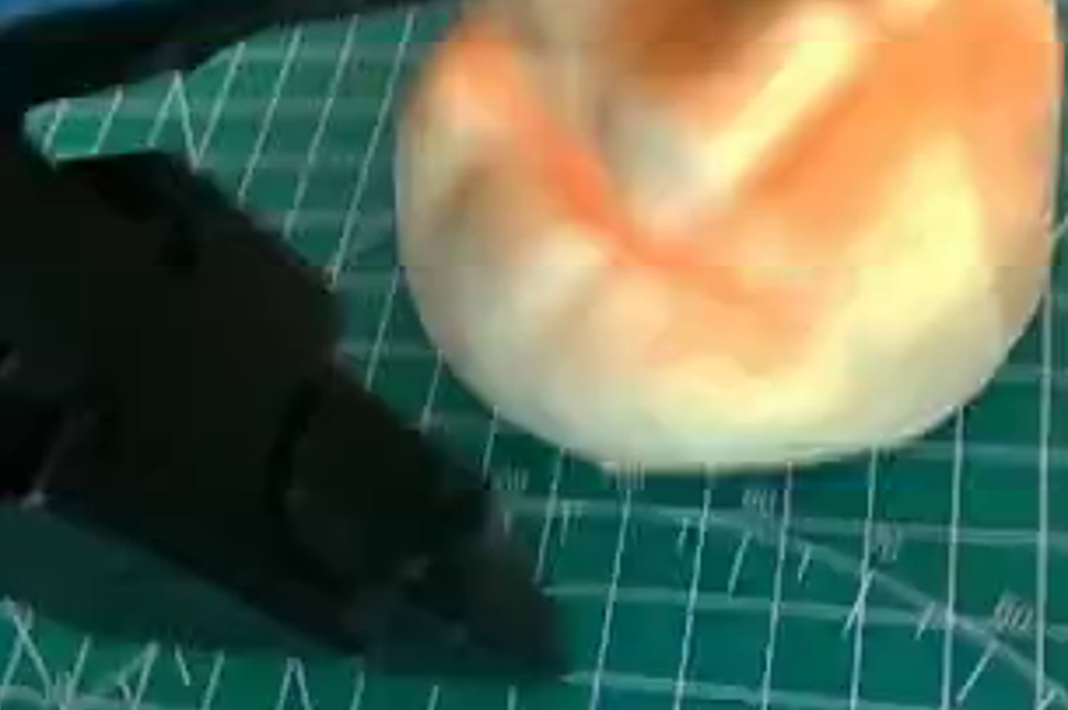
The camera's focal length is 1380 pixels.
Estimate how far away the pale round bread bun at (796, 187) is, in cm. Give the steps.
Real size ≈ 7.1 cm
Opposite edges: (402, 241), (1054, 152)
Apparent size = √((1054 − 402)² + (241 − 152)²) = 658 px
Depth = focal length × real size / apparent size = 1380 × 7.1 / 658 = 14.9 cm
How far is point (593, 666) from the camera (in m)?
0.156
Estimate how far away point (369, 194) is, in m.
0.200
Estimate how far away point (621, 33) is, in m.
0.143
